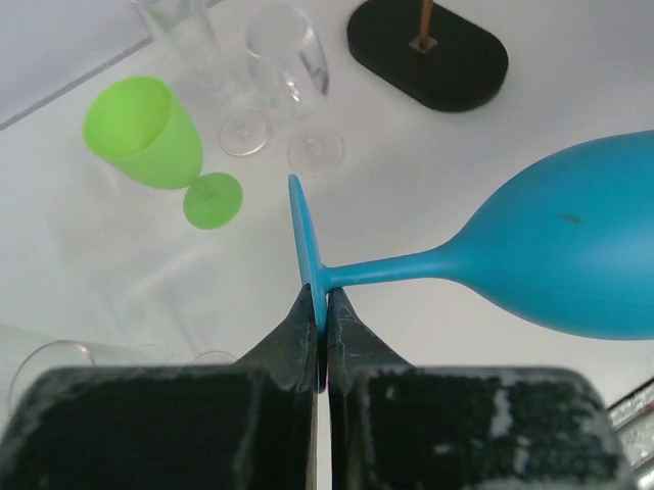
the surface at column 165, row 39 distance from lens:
341 mm.
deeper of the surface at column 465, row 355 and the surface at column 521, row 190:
The surface at column 465, row 355.
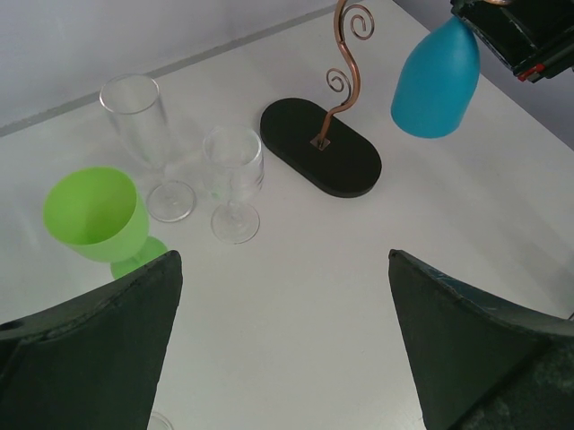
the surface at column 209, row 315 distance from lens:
446 mm.
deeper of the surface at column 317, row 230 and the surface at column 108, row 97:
The surface at column 317, row 230.
